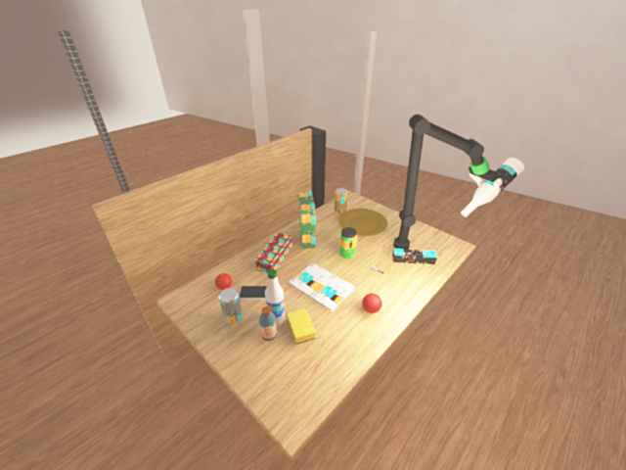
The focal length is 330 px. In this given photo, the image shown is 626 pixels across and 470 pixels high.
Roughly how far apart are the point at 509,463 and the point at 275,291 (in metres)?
1.324

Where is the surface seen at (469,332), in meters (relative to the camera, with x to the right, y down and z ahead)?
(0.942, 0.588, 1.964)

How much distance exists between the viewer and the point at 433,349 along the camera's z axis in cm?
187.3

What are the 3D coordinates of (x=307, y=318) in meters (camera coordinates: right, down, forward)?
(-0.019, 0.291, 1.131)

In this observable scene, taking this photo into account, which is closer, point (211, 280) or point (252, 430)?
point (211, 280)

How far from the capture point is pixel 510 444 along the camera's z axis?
1483mm

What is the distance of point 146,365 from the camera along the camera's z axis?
1.787 metres

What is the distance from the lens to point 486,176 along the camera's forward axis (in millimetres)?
1284

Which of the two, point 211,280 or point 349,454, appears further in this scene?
point 349,454

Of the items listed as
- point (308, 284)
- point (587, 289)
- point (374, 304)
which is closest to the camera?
point (374, 304)

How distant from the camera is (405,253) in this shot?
4.609 feet

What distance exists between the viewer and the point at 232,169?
164.2cm

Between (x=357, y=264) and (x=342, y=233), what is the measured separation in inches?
6.09

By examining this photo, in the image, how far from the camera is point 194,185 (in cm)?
152.1

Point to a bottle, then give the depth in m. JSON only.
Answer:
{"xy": [267, 324], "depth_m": 1.048}

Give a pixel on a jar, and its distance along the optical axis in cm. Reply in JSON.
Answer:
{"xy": [347, 243], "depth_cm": 137.9}

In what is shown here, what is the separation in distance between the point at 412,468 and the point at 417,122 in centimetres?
142.6

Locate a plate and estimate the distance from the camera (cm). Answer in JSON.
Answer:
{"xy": [364, 221], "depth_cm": 166.0}

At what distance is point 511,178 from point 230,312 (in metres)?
1.226

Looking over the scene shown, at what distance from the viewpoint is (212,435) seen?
151.0 cm
